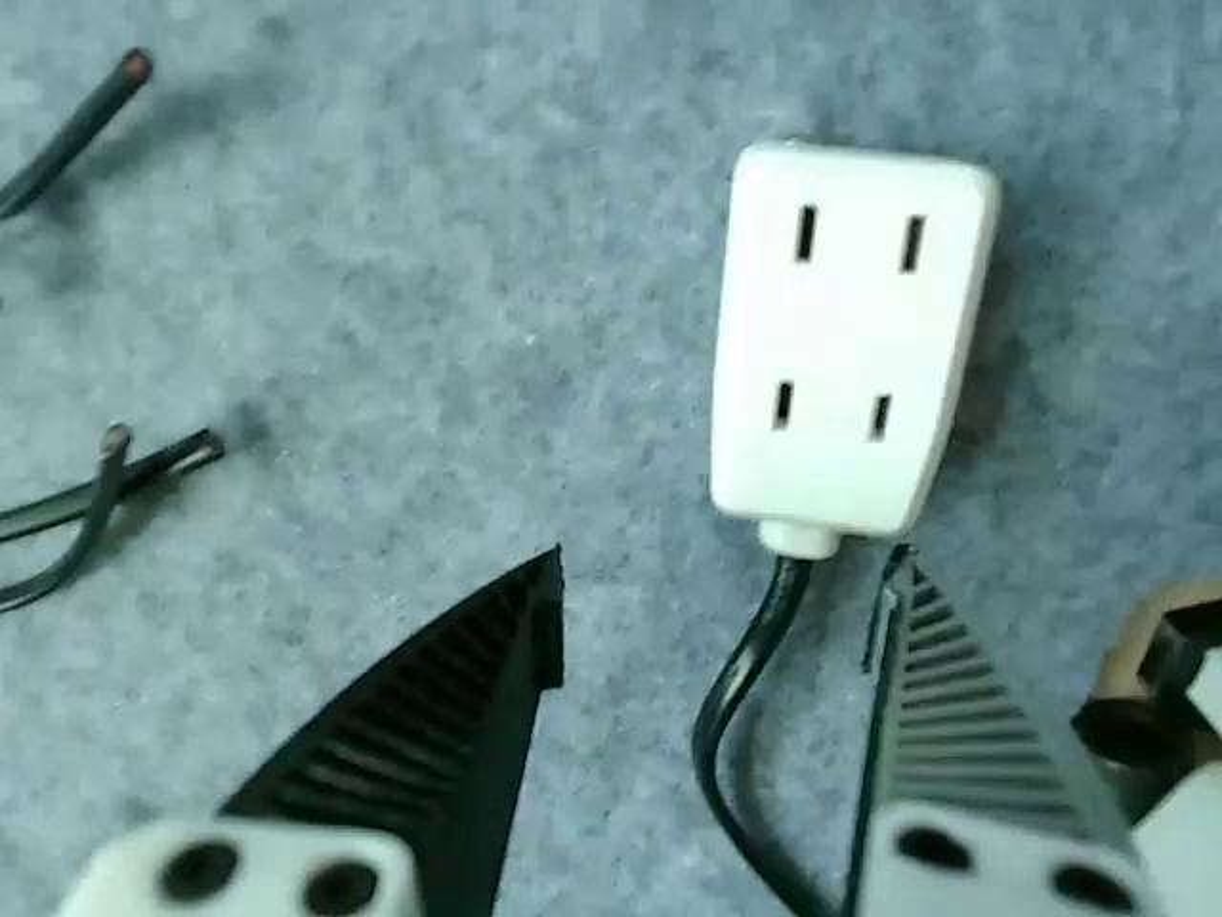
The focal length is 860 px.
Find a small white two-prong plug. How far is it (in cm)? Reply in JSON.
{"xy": [860, 249], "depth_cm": 9.9}
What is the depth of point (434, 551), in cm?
14.7
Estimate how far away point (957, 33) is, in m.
0.11
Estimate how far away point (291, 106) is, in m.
0.12
